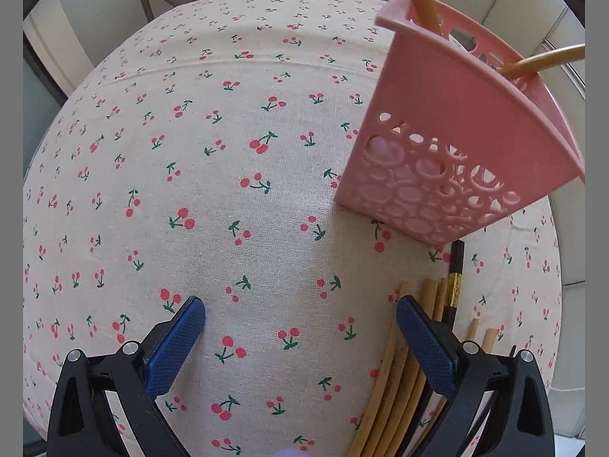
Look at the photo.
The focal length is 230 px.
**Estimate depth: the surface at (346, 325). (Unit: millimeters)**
111

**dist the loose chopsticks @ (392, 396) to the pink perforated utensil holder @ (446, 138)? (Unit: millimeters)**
125

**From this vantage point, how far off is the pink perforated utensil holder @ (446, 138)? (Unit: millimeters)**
55

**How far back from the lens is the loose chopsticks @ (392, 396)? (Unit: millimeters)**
97

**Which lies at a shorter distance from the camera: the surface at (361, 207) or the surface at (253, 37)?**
surface at (361, 207)

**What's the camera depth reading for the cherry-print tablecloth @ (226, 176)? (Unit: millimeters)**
128

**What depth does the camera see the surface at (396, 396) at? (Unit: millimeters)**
99

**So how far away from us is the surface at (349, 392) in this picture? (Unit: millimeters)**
101

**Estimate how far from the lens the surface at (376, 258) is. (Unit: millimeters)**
122

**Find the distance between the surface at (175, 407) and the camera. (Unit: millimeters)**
88

